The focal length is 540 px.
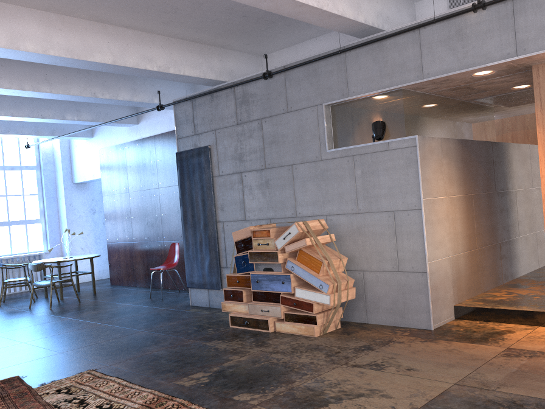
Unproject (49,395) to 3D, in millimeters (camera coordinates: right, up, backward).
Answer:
(-1932, -1664, -4785)

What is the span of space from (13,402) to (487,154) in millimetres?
6141

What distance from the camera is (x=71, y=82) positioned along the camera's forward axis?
851 cm

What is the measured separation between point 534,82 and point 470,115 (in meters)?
1.92

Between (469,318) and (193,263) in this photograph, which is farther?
(193,263)

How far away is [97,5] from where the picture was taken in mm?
6341

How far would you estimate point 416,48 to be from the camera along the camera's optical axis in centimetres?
577

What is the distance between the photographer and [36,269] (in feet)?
32.9

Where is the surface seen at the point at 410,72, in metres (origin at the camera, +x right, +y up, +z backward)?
(1.51, 1.45, -5.83)

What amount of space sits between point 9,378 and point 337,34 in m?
5.95

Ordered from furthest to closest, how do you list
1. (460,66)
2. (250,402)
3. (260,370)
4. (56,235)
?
1. (56,235)
2. (460,66)
3. (260,370)
4. (250,402)

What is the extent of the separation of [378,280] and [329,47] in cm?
362

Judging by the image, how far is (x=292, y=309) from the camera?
21.2ft

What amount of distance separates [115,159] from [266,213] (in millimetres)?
5922

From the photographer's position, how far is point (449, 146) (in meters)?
6.36

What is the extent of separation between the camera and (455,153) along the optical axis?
6478 mm

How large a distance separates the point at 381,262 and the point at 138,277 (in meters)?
7.07

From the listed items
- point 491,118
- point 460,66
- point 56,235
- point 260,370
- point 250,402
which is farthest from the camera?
point 56,235

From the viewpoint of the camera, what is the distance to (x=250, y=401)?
165 inches

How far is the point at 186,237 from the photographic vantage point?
8.79 metres

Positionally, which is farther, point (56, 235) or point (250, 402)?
point (56, 235)

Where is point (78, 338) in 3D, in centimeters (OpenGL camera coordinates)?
(-252, -175, -718)

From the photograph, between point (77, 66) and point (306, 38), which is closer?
point (77, 66)
